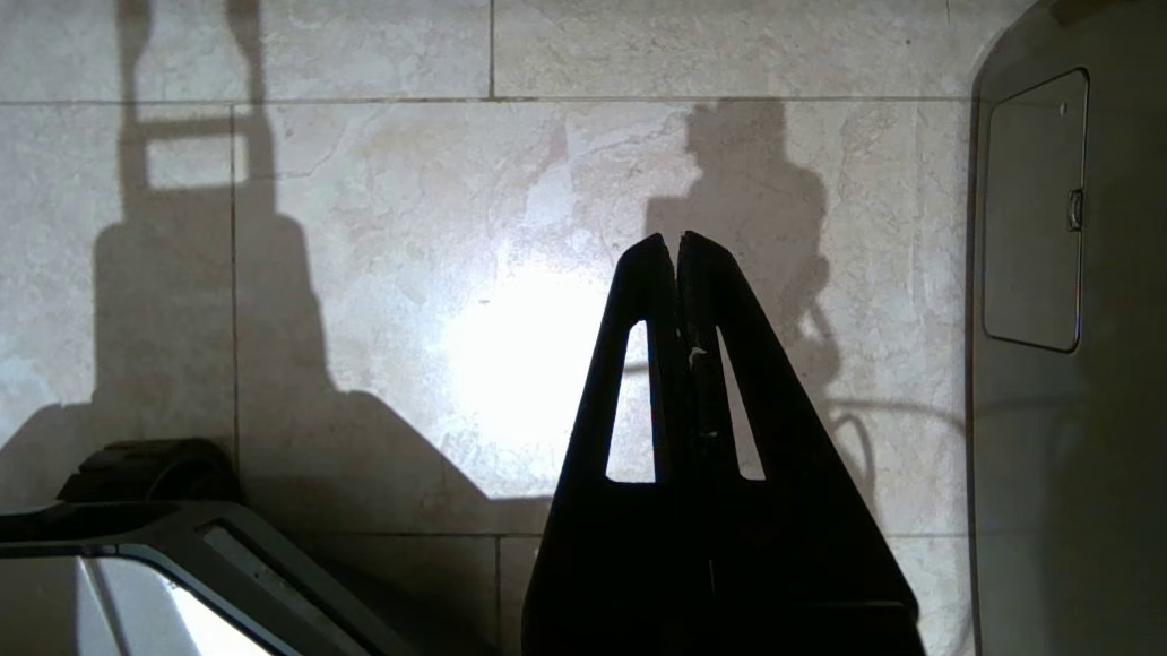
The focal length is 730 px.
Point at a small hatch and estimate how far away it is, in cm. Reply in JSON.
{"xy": [1034, 212], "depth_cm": 46.1}
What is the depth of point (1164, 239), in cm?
35.1
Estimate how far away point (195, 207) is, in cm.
55.7
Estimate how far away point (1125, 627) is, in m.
0.382
